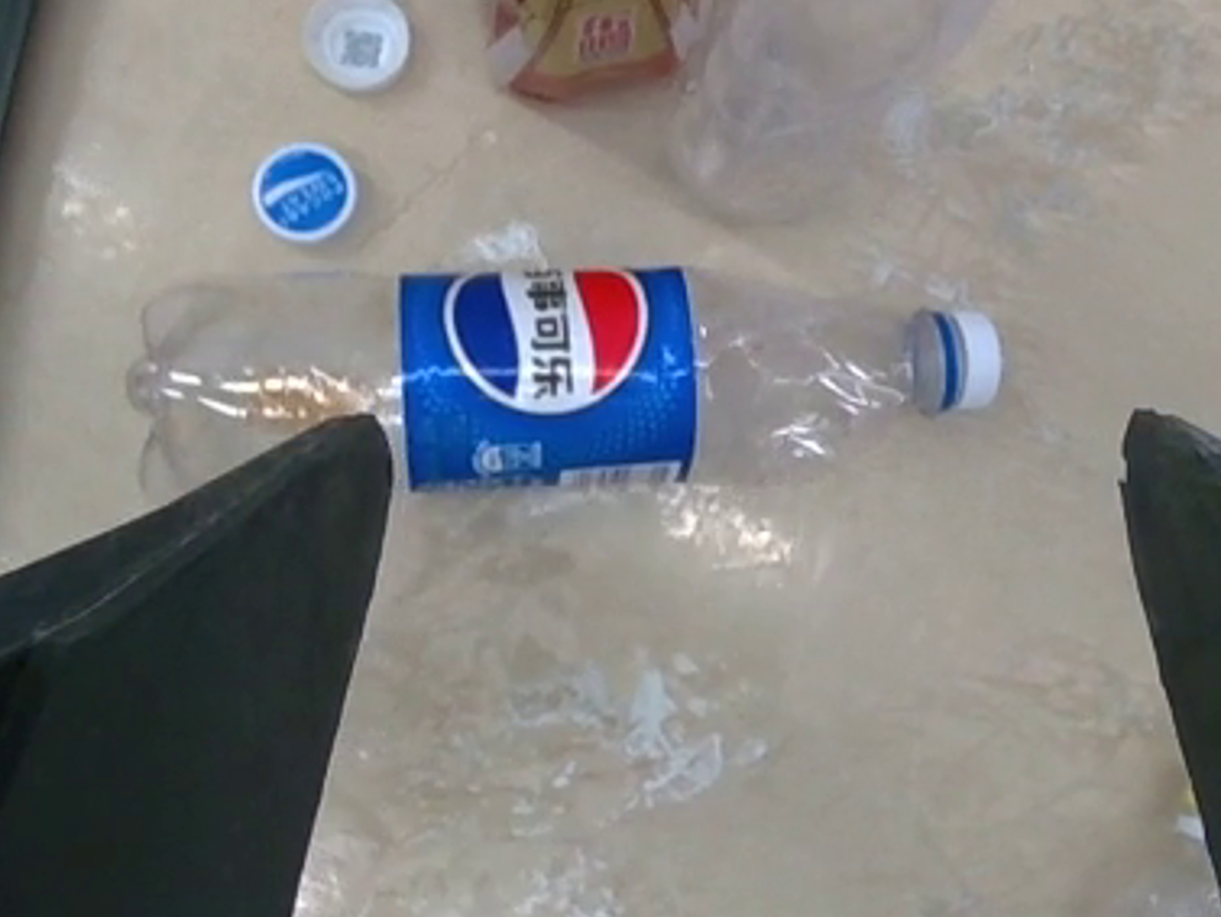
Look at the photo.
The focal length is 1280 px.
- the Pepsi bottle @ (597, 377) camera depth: 33.4 cm.
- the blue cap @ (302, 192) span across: 2.9 cm.
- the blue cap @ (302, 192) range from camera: 36.6 cm.
